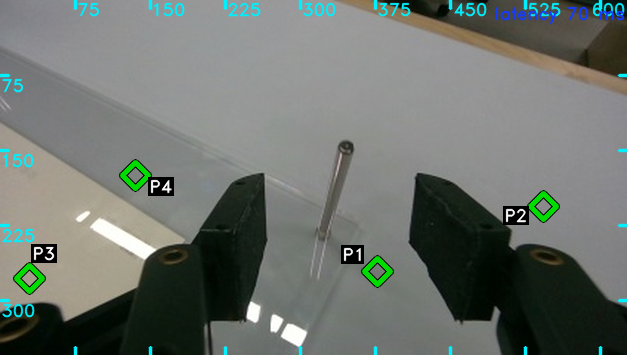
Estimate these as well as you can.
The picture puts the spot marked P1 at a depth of fifteen centimetres.
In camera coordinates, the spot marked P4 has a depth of seventeen centimetres.
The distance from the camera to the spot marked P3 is fourteen centimetres.
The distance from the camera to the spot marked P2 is nineteen centimetres.
